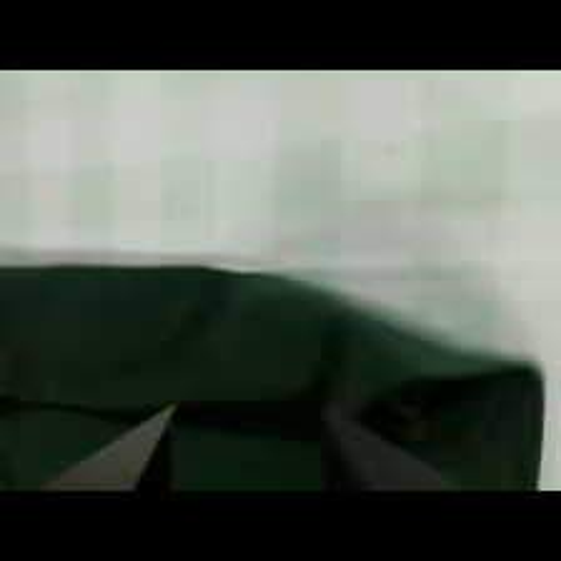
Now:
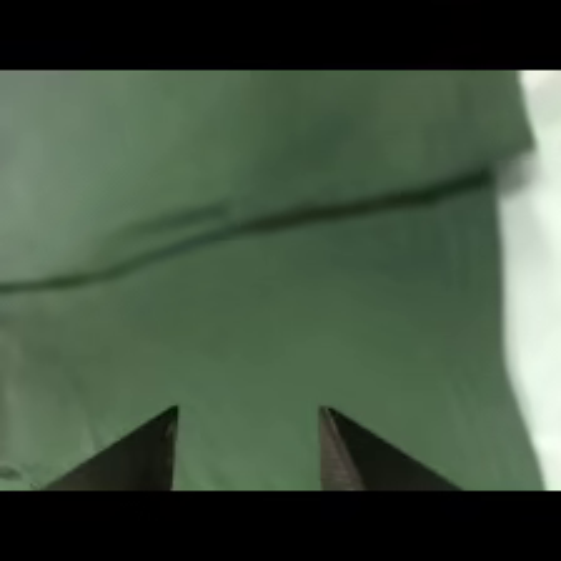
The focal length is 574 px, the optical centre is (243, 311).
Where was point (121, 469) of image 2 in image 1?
on the gripper
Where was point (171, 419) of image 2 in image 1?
on the gripper
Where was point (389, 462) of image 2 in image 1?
on the gripper
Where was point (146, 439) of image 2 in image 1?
on the gripper
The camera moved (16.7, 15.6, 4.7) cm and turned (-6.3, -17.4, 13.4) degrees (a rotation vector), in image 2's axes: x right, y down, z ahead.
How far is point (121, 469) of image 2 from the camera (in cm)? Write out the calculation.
Match in image 1: it moves with the camera, so can't triangulate
Depth by eye ≈ 14.2 cm
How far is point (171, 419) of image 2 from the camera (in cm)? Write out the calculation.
Match in image 1: it moves with the camera, so can't triangulate
Depth by eye ≈ 18.4 cm
